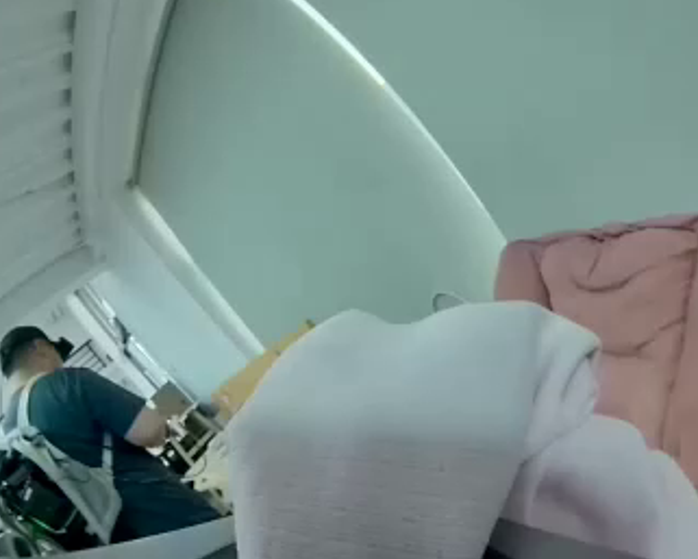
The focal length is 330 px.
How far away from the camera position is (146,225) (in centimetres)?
216.2

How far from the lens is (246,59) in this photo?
1271 mm

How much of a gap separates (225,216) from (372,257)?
0.915 meters

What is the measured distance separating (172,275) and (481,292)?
6.432 feet

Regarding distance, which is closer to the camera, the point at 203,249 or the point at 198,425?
the point at 203,249

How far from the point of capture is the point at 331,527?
59mm

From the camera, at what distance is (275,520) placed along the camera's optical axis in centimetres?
6.1

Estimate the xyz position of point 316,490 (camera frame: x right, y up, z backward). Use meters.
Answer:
(-0.008, -0.046, -0.063)

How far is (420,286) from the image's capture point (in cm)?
143.5

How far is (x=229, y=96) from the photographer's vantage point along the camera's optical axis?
4.606ft

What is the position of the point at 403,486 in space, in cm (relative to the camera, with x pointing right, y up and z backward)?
(1.2, -4.5, -6.2)

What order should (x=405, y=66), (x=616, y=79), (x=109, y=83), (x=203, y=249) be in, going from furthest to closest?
(x=203, y=249), (x=109, y=83), (x=405, y=66), (x=616, y=79)

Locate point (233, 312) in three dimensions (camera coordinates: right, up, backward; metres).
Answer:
(-0.822, -0.219, -2.271)

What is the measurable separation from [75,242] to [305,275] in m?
2.374

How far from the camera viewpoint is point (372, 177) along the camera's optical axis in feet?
4.244

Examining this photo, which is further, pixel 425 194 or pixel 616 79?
pixel 425 194

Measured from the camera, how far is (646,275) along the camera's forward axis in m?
0.431

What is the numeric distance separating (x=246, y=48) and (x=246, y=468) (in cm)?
160.7

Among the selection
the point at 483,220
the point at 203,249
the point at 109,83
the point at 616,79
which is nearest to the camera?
the point at 616,79

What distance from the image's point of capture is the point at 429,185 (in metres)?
1.201

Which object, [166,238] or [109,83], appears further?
[166,238]

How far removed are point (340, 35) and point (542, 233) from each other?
0.968 m

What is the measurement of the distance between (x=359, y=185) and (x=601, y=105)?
0.885 m
